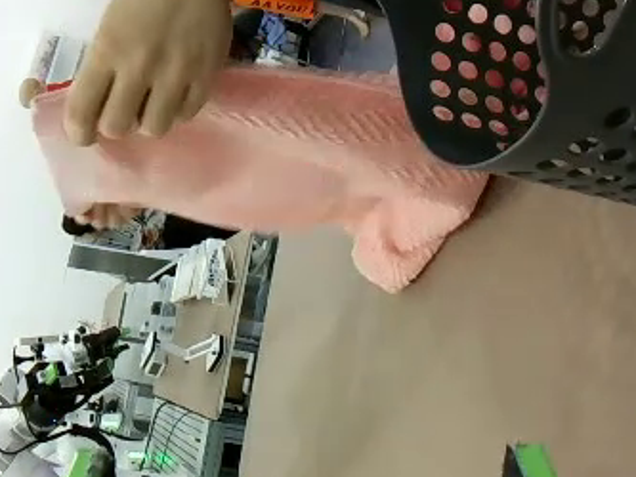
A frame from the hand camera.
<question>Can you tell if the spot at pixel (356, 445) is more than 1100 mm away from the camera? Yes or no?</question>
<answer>no</answer>
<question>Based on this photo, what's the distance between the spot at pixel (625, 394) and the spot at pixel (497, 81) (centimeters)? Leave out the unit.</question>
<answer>23.7</answer>
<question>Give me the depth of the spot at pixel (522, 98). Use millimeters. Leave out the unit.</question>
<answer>458</answer>
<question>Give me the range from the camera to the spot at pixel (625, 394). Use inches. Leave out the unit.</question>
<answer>17.8</answer>
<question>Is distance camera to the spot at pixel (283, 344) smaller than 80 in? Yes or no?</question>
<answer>yes</answer>
